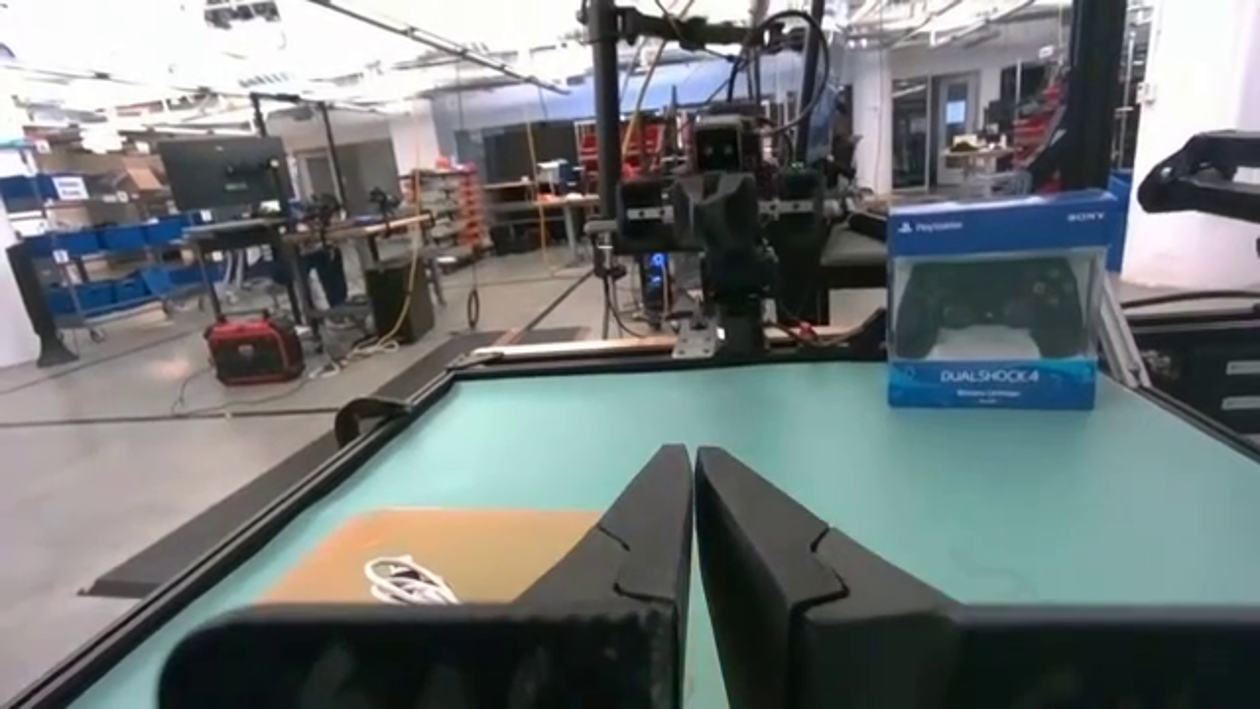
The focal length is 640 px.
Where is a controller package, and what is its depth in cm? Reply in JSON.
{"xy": [995, 258], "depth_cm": 60.1}
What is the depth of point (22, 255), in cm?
476.2
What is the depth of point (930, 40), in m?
5.25
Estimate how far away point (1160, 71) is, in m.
3.85
